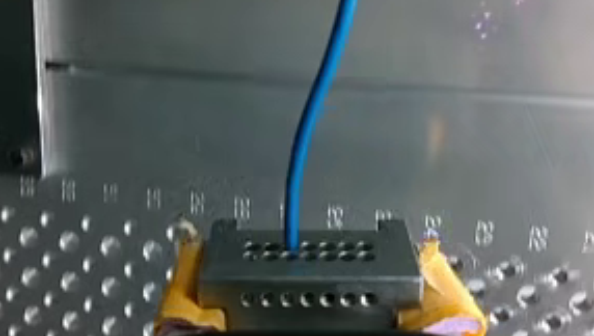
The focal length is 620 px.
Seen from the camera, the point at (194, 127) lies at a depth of 26 cm.
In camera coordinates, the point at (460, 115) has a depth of 24 cm.
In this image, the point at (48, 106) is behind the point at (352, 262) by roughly 15 cm.
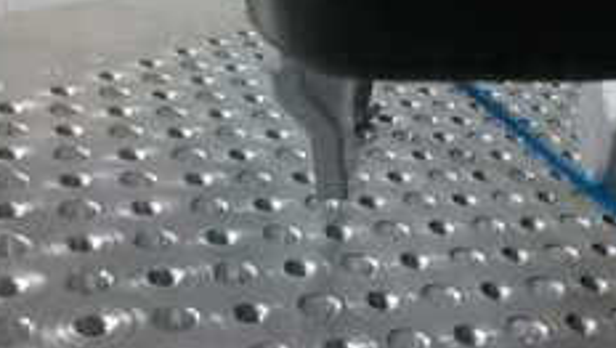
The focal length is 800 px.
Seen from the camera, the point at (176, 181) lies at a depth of 21 cm.
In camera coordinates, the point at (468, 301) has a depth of 18 cm.
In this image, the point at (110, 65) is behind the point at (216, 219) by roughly 8 cm.
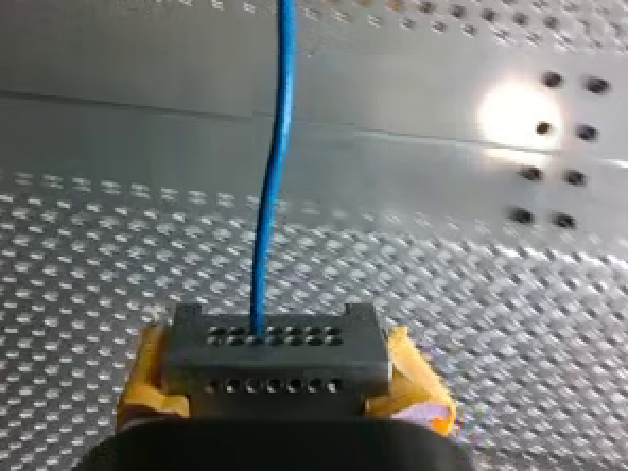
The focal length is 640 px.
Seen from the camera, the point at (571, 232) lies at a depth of 46 cm.
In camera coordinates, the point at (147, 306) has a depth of 46 cm.
